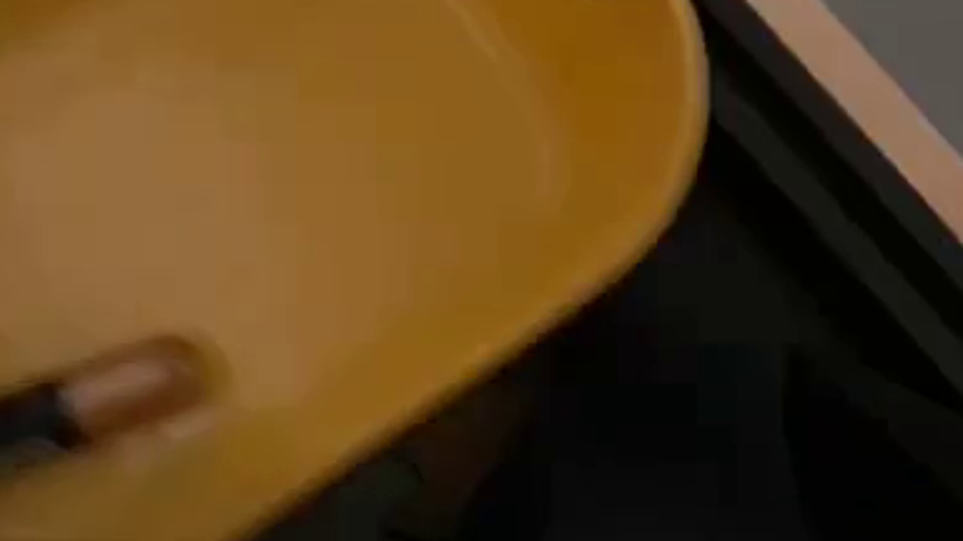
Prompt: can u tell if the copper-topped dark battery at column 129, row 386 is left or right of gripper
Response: Left

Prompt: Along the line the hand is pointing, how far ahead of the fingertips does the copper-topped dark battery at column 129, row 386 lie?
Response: 24 mm

